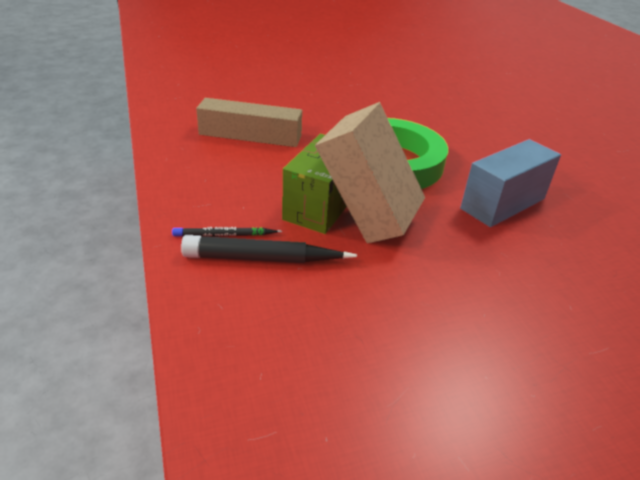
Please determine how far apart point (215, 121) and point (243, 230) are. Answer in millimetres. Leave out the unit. 183
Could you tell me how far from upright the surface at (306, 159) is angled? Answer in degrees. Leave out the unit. 90
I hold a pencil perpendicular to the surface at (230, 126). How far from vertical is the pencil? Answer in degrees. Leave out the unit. 90
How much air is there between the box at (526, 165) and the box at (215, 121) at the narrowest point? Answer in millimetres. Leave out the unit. 190
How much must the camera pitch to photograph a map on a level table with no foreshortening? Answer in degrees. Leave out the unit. 52
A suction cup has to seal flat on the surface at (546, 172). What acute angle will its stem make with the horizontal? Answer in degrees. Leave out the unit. 0
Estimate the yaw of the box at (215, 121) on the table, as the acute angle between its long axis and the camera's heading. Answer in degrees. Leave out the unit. 83
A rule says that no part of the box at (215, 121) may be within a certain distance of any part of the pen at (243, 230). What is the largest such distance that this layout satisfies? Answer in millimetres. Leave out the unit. 156
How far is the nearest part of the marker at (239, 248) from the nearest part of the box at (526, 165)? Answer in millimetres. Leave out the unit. 135
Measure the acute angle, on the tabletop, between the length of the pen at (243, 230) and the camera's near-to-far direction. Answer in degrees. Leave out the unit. 83
